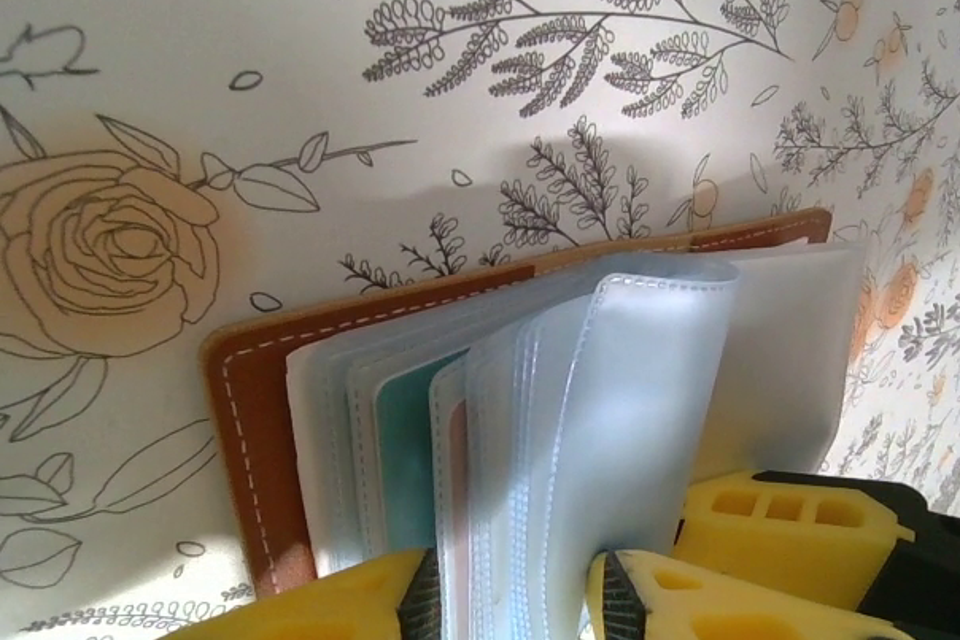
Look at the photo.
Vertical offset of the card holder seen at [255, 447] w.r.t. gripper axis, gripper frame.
0.7 inches up.
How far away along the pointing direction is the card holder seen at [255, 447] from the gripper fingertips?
Roughly 0.4 inches.
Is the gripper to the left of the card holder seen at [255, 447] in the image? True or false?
false
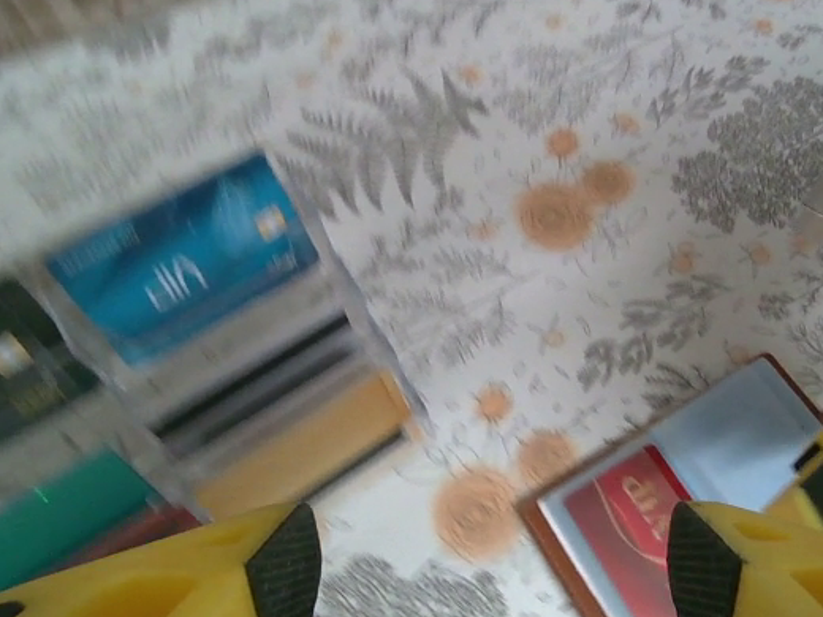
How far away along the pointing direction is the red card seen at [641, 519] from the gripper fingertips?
Roughly 5.5 inches.
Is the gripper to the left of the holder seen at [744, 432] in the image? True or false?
true
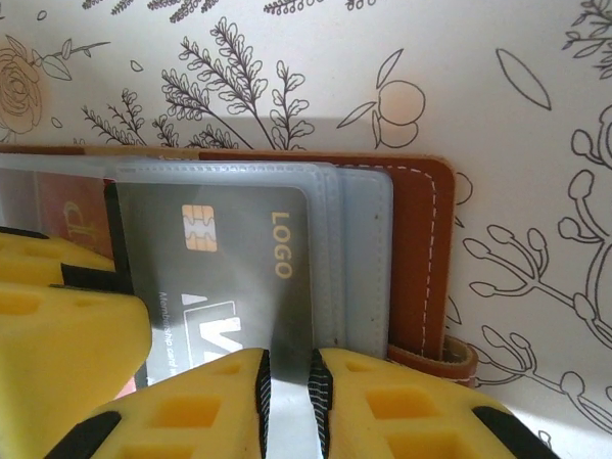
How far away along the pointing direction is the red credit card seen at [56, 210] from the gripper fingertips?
Roughly 1.5 inches.
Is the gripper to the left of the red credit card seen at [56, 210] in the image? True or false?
false
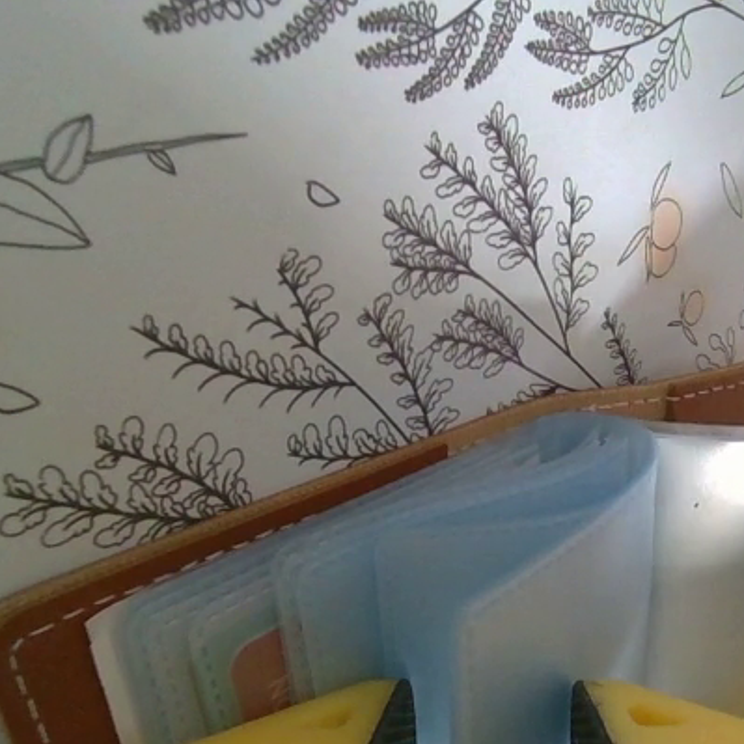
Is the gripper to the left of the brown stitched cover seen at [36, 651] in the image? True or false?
false
